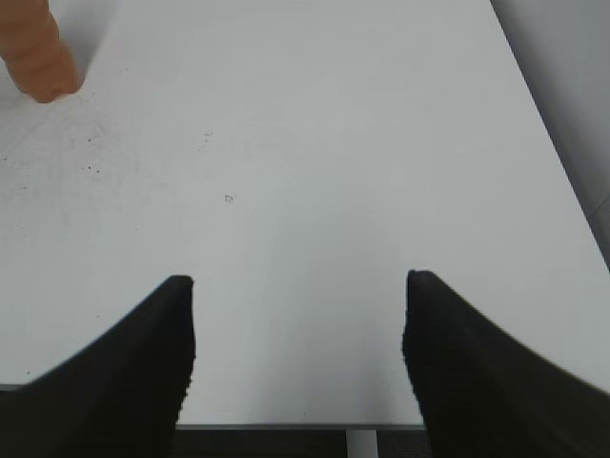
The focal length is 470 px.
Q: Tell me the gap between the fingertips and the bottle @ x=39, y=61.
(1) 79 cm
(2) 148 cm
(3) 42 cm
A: (3) 42 cm
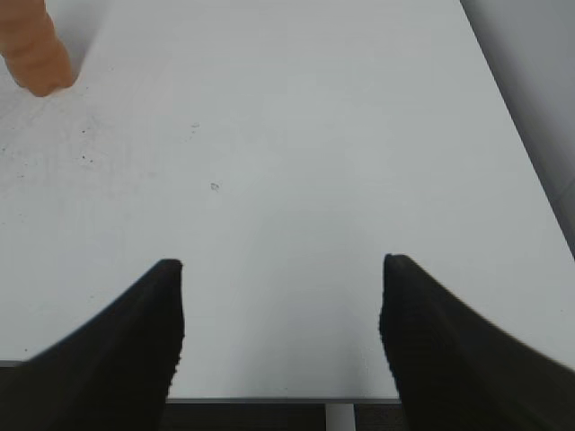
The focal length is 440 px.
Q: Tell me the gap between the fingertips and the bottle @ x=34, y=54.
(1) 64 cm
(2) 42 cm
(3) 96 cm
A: (2) 42 cm
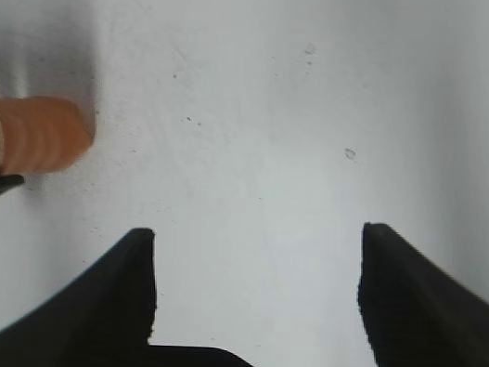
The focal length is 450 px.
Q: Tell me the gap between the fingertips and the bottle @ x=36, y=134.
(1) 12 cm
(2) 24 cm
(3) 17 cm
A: (2) 24 cm
